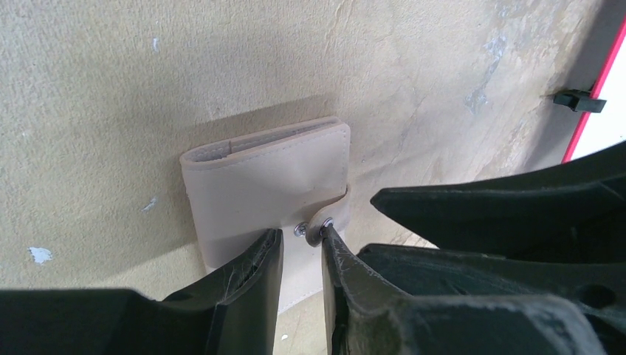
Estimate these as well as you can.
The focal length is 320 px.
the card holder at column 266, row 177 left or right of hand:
left
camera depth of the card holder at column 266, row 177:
5 in
